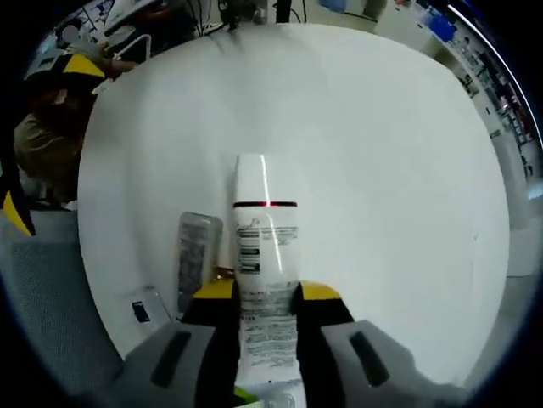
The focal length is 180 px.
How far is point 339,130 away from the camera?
0.16 m

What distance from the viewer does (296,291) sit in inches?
3.92

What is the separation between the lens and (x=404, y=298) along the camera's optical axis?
5.23 inches

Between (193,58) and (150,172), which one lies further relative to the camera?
(193,58)

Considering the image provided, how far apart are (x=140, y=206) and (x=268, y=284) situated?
14.0 centimetres

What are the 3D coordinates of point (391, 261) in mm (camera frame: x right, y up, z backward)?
(120, -57, -140)

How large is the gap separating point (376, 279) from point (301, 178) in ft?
0.39

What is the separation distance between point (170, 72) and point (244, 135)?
6.64 inches

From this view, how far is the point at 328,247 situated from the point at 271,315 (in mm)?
75

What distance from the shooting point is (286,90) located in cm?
16.5

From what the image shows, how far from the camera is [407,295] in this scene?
133 millimetres

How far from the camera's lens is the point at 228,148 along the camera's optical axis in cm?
15.2

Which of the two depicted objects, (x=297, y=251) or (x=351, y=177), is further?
(x=351, y=177)

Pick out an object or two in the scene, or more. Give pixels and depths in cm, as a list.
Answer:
- white tube (263, 246): 10.0 cm
- white table (382, 169): 15.4 cm

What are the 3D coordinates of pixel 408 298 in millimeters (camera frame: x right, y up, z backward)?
(156, -107, -133)

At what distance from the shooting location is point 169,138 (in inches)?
6.01

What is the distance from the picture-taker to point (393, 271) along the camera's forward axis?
5.44 inches

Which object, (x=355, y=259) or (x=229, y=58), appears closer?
(x=355, y=259)
